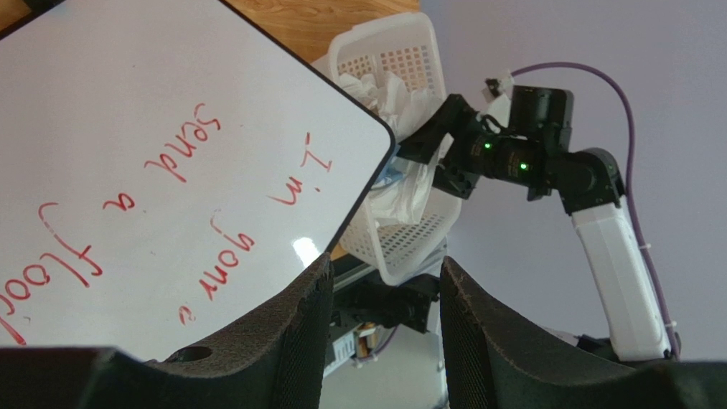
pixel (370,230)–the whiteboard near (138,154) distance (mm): 325
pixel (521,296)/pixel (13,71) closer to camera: pixel (13,71)
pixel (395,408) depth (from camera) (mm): 881
